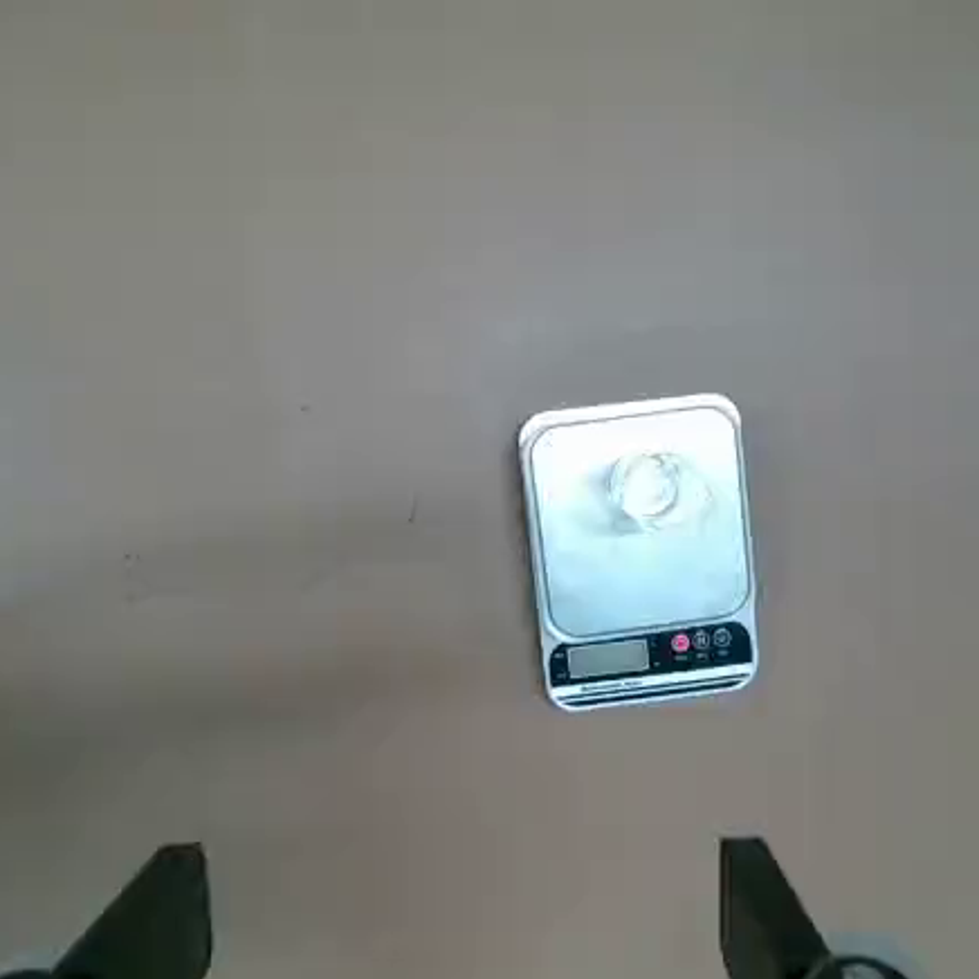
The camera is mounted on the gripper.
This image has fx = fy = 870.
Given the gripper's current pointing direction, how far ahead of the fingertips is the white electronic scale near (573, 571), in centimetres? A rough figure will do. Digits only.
42

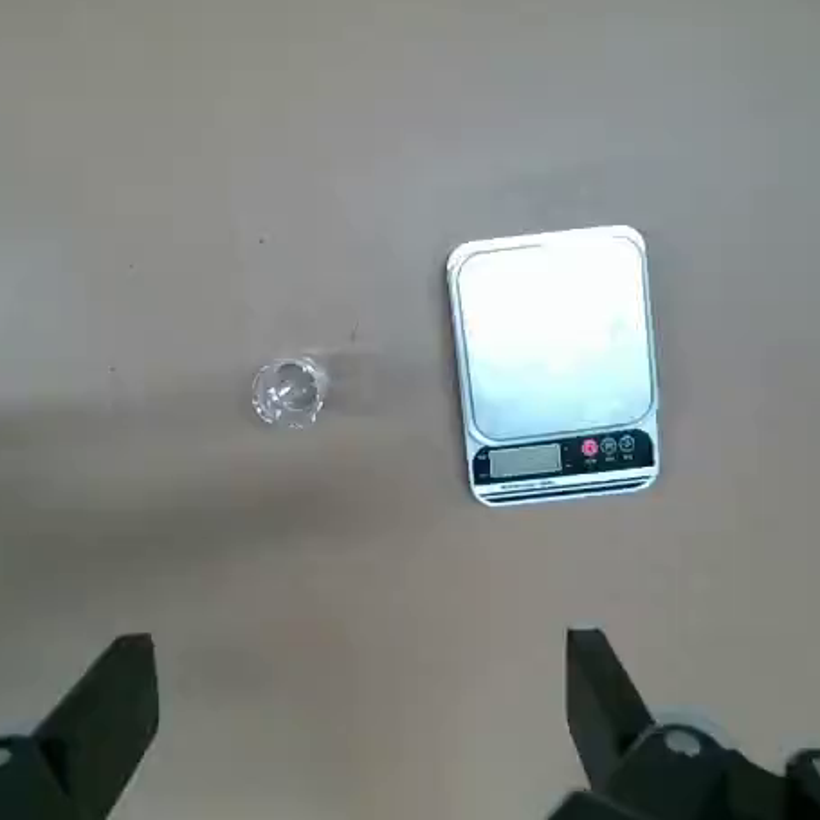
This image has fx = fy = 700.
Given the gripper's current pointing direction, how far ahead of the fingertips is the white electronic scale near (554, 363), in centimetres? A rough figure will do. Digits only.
37

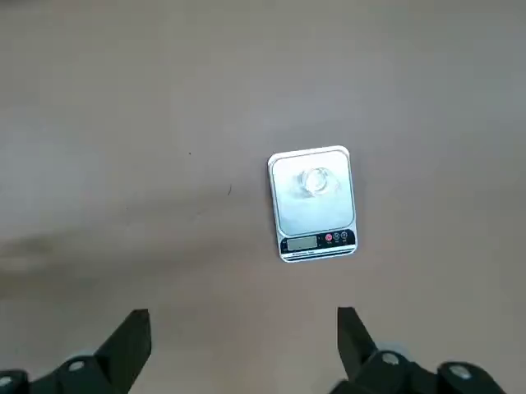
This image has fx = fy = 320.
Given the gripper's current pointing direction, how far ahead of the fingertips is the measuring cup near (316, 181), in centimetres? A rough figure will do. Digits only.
41

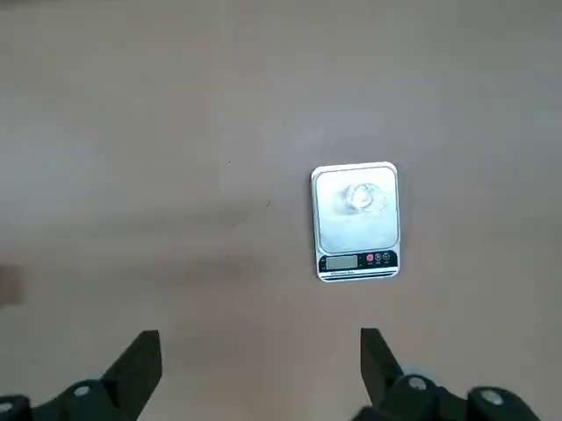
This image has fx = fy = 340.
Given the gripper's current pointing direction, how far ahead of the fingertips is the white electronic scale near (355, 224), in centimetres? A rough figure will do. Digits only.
42

